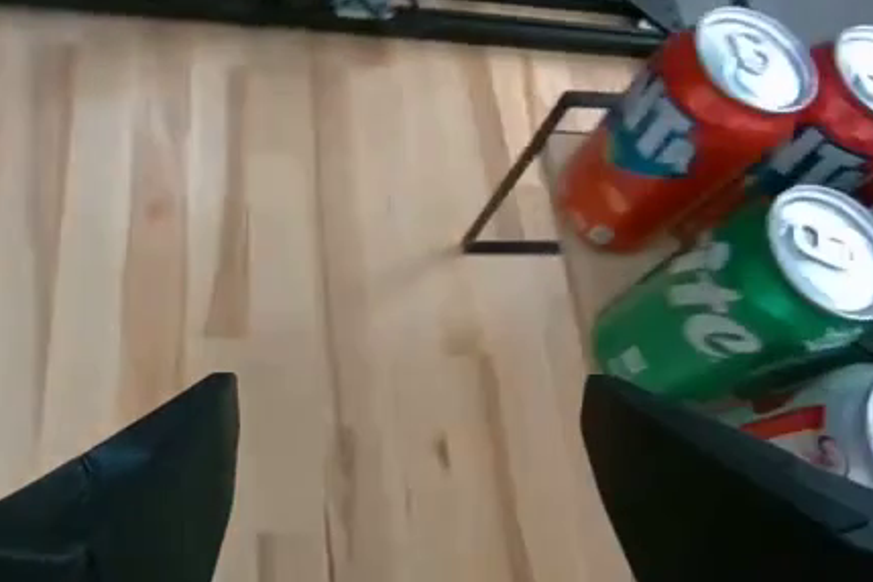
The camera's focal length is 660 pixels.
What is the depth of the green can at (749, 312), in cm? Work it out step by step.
True size ≈ 6.0 cm
Endpoints: (713, 232), (778, 374)
Apparent size = √((778 - 713)² + (374 - 232)²) = 156 px
Distance = focal length · true size / apparent size = 660 · 6.0 / 156 = 25.4 cm
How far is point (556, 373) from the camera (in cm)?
49.4
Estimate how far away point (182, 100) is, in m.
0.523
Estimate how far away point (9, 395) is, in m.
0.413
